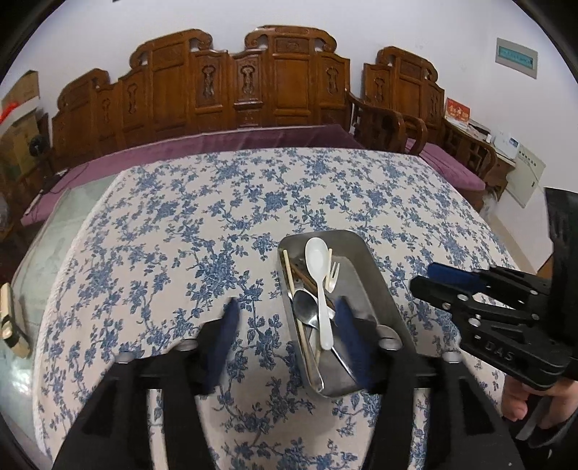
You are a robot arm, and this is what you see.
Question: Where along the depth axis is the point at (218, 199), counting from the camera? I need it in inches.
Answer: 17.3

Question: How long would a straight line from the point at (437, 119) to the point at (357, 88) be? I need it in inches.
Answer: 26.3

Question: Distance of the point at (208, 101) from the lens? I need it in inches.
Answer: 38.8

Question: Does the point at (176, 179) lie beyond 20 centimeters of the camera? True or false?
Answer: True.

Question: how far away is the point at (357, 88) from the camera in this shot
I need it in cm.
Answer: 110.2

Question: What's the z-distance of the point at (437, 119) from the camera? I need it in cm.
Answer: 117.1

